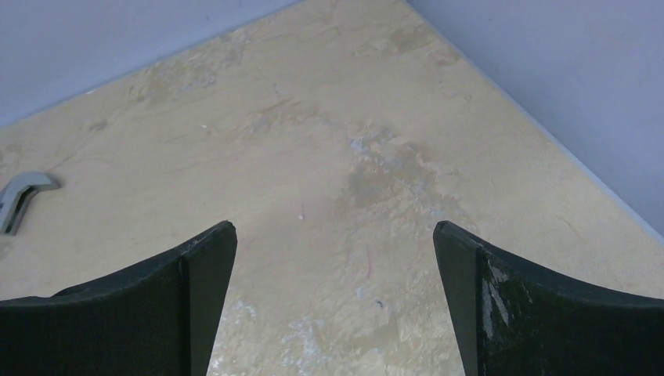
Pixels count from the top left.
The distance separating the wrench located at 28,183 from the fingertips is 37.6cm.
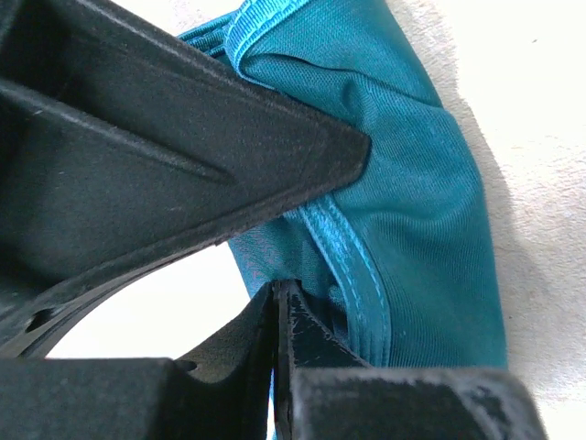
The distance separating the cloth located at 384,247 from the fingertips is 5.7cm.
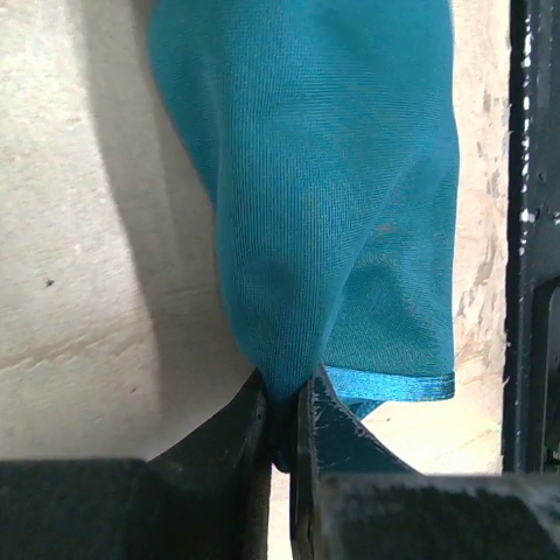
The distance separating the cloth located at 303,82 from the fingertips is 7.9cm.
